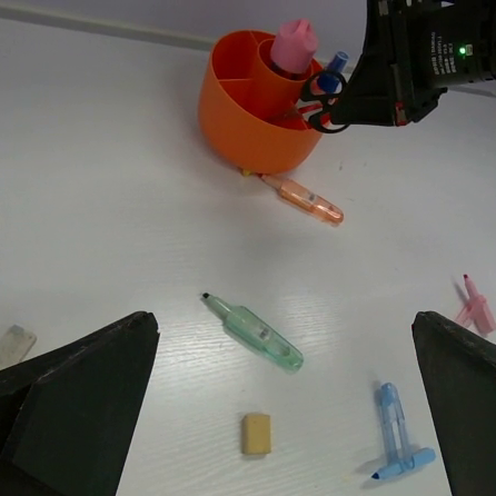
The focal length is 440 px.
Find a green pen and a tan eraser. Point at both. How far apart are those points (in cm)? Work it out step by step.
Green pen: pixel (239, 319), depth ≈ 41.4 cm
Tan eraser: pixel (257, 423), depth ≈ 38.1 cm
Offset across the image ≈ 9.0 cm
Depth offset = 41.4 - 38.1 = 3.3 cm
Total distance = sqrt(offset across the image^2 + depth offset^2) = sqrt(9.0^2 + 3.3^2) = 9.6 cm
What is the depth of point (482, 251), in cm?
63.0
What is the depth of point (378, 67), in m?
0.360
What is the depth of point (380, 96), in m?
0.375
